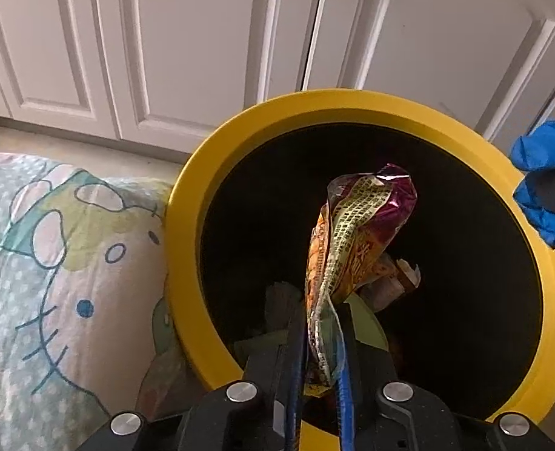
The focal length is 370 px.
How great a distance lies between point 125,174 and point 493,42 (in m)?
0.802

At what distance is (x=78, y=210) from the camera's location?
5.77 inches

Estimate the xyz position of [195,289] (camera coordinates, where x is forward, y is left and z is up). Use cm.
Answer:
(17.9, 4.1, -3.1)

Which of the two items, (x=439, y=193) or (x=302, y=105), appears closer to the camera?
(x=302, y=105)

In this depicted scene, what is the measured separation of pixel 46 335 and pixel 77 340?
0.012 m

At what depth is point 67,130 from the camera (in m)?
0.857

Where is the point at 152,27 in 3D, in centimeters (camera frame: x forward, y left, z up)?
(55.6, 22.4, 33.9)

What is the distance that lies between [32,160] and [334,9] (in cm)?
45.5

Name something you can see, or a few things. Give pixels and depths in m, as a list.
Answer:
- crumpled snack wrapper [355,235]: 0.115 m
- yellow-rimmed bin [197,187]: 0.216 m

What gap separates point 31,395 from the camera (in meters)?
0.096

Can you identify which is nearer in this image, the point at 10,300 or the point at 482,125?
the point at 10,300

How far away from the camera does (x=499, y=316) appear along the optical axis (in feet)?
0.840

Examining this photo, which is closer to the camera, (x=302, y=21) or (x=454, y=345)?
(x=454, y=345)

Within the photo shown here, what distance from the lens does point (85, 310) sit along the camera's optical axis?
0.392 ft

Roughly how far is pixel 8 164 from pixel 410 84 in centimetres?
54.3

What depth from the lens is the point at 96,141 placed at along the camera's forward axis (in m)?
0.863

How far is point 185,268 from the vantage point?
18.4 cm

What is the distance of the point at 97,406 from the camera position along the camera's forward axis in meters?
0.105
